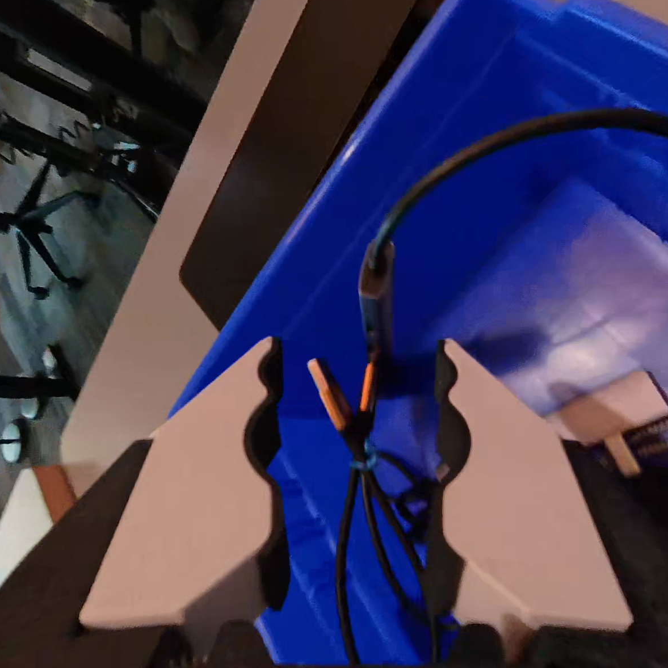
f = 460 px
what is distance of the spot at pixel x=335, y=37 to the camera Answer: 33.1 cm from the camera.
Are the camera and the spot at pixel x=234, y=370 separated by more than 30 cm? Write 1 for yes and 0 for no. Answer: 0
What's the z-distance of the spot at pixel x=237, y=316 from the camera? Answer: I'd say 19.5 cm.
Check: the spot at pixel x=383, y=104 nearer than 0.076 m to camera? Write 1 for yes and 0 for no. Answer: 0
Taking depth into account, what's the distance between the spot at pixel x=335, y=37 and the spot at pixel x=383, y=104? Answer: Somewhere around 20.6 cm.
